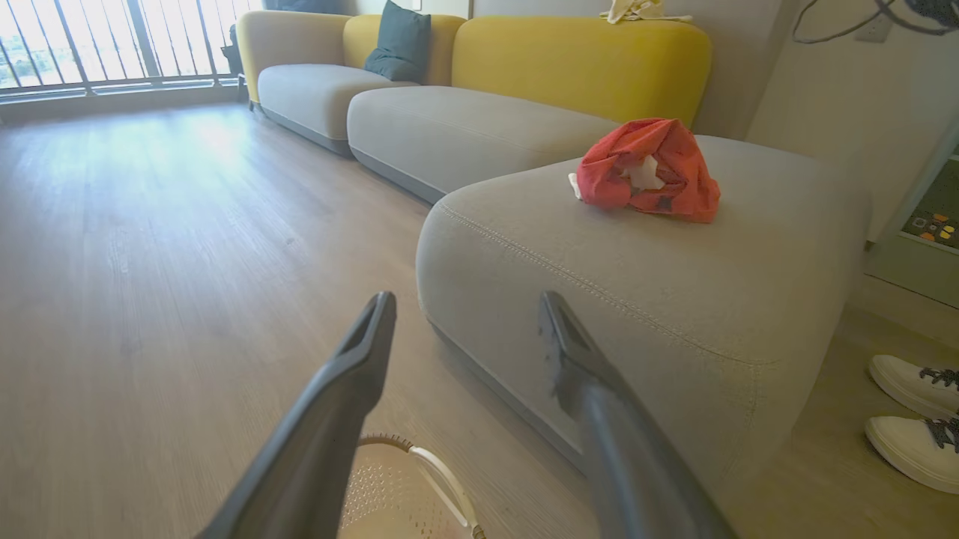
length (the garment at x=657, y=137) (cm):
17.6
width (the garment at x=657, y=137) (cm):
12.4
